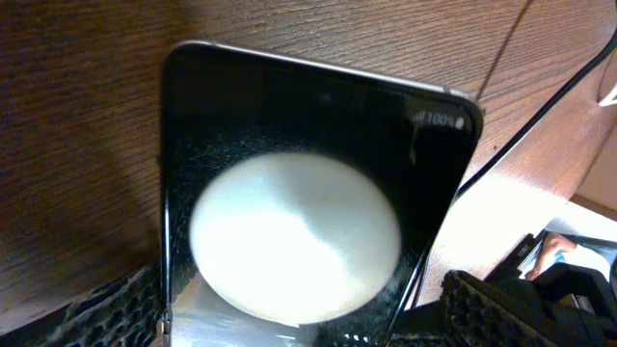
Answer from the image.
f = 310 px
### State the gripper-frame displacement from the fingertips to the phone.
Left: 0.011 metres, up: 0.055 metres, forward: 0.002 metres

